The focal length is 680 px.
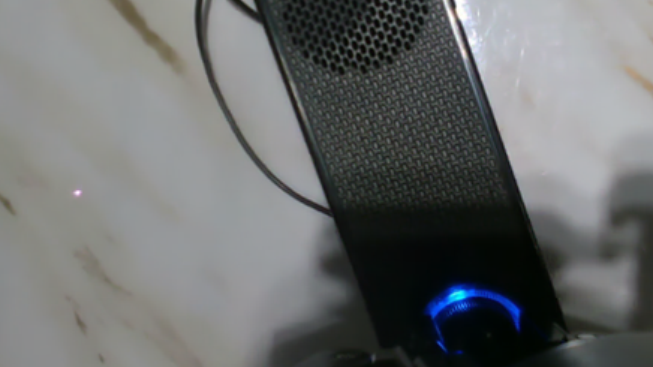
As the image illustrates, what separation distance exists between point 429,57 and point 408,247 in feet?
0.187

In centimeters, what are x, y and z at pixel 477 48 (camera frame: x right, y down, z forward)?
(5.6, -5.1, 27.0)

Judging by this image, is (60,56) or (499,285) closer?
(499,285)

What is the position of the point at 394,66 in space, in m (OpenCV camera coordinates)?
(0.019, -0.034, 0.212)

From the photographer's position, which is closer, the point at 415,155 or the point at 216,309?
the point at 415,155

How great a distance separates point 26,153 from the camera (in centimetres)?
29.6

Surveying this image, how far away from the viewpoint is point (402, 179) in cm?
21.5

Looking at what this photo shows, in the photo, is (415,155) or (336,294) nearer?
(415,155)

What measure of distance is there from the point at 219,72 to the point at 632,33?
0.156 m

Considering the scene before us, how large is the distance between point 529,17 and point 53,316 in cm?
22.1

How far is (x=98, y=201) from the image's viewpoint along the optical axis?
293mm

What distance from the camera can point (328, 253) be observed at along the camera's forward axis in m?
0.284

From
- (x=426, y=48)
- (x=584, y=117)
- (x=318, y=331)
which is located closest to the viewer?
(x=426, y=48)

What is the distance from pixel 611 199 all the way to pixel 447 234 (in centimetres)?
8.8

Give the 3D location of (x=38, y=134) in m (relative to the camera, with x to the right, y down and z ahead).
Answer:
(-0.115, -0.020, 0.294)

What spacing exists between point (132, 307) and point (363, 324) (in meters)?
0.093

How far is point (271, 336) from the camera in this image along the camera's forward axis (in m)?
0.288

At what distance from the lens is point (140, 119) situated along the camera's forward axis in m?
0.289

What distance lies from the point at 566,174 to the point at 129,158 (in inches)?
6.68

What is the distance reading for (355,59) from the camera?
0.700 ft

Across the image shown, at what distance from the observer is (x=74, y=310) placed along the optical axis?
11.72 inches

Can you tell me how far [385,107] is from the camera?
213 millimetres

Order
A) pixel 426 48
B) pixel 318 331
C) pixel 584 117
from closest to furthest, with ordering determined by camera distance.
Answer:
1. pixel 426 48
2. pixel 584 117
3. pixel 318 331
